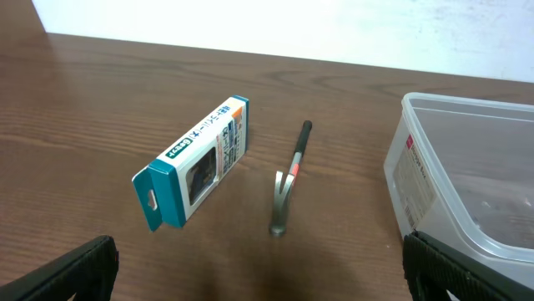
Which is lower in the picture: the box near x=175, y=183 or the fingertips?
The fingertips.
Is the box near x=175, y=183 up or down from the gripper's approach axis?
Down.
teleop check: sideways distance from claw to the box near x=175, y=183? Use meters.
0.08 m left.
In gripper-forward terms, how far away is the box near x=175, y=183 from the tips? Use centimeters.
12 cm.
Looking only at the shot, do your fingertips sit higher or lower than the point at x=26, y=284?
Higher.
